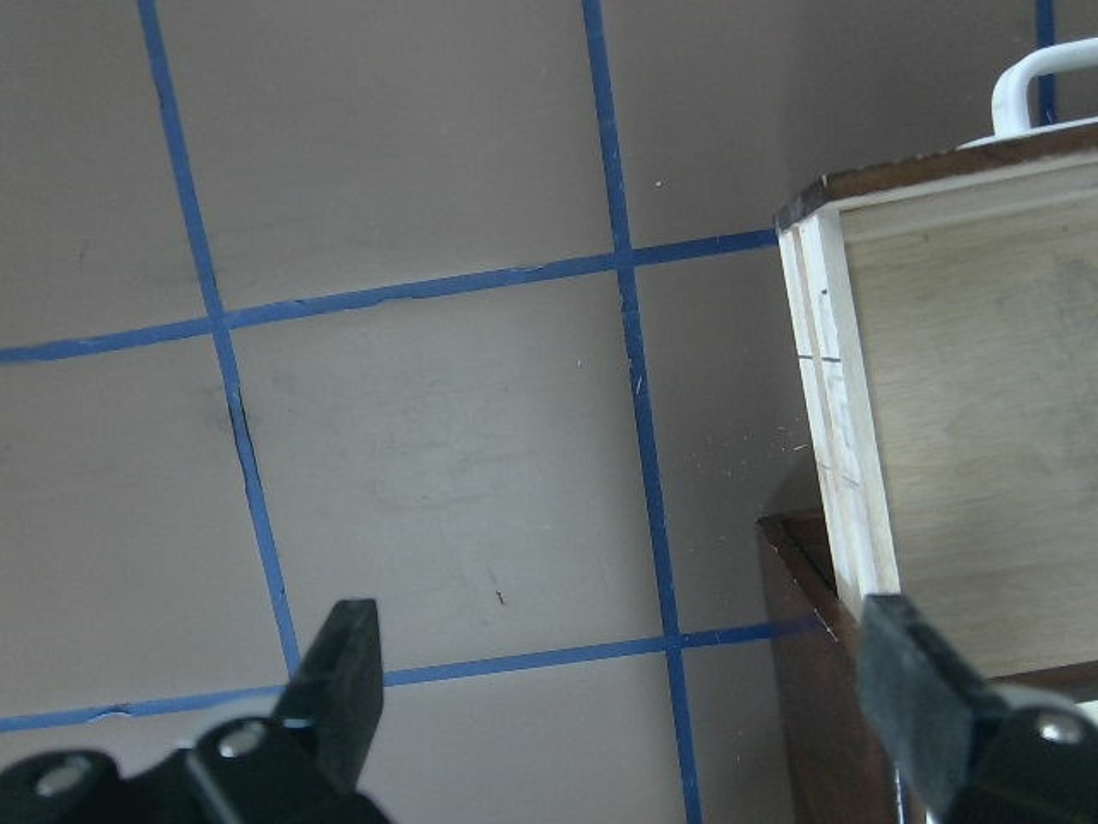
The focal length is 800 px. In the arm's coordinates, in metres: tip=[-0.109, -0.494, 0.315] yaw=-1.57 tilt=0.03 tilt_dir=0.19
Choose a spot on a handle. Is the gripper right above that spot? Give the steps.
Handle: at (1069, 55)
Going straight down, the gripper lands at: (597, 380)
Gap right in the image ≈ 0.174 m
Gap up in the image ≈ 0.140 m
Image right, in the arm's axes = (cos(yaw), sin(yaw)) = (cos(-1.57), sin(-1.57)) = (0.001, -1.000)
Image up, in the arm's axes = (-sin(yaw), cos(yaw)) = (1.000, 0.001)
Move = gap right · image right + gap up · image up = 0.174 · (0.001, -1.000) + 0.140 · (1.000, 0.001) = (0.140, -0.174) m
New position = tip + move = (-0.109, -0.494) + (0.140, -0.174) = (0.031, -0.668) m
Distance to move = √(0.140² + (-0.174)²) = 0.223 m
Lined up (within 0.02 m)? 0.223 ≥ 0.02, so no
